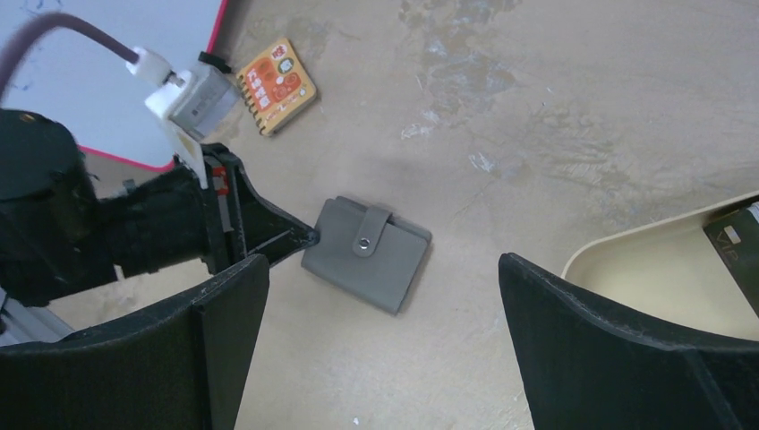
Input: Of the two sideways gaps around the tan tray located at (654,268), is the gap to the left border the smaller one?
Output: no
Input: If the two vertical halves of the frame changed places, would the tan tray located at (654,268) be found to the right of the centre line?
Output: no
